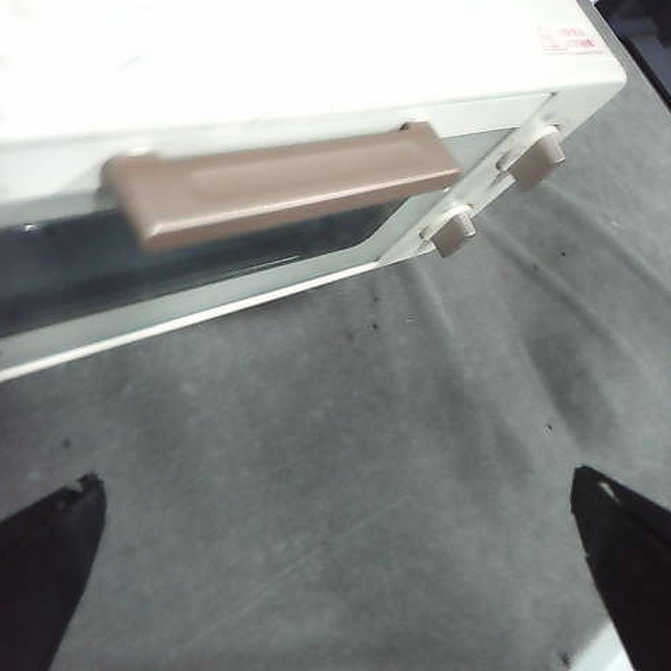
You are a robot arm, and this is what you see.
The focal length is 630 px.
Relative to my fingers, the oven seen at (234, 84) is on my left.
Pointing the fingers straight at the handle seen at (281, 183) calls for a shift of 0.020 meters left and 0.045 meters up.
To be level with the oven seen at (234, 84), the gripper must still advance 0.106 meters.
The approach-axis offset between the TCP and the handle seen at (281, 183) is 0.104 meters.
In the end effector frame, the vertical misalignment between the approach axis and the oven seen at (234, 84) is 0.075 meters up.
